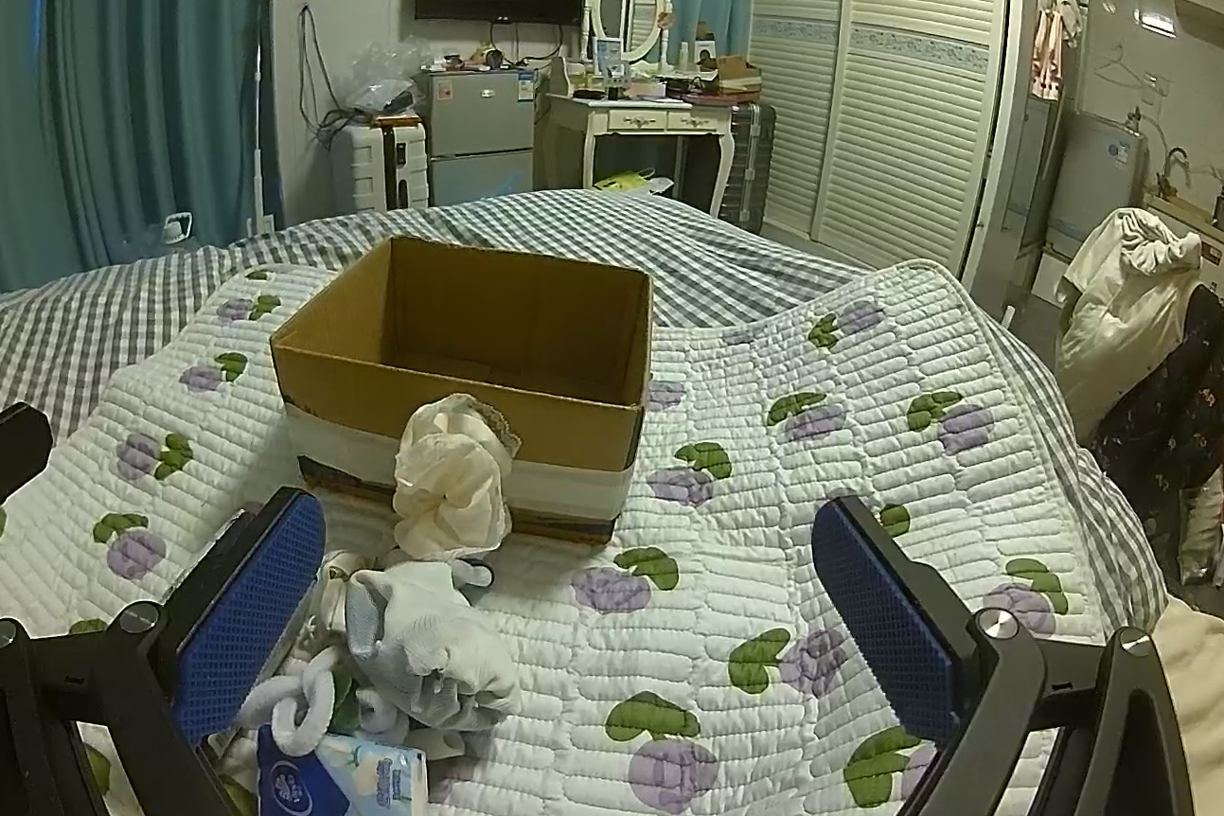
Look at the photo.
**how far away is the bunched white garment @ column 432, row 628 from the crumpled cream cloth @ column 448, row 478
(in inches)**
3.1 inches.

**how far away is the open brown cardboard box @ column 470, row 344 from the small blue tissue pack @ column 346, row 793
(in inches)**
14.4 inches.

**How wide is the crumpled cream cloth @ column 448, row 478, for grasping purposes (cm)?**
5.5 centimeters.

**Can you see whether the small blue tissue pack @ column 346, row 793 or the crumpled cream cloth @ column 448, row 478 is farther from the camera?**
The crumpled cream cloth.

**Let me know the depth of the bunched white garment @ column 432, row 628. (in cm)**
21.7 centimeters.

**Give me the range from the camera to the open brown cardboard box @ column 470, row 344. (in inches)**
19.1 inches.

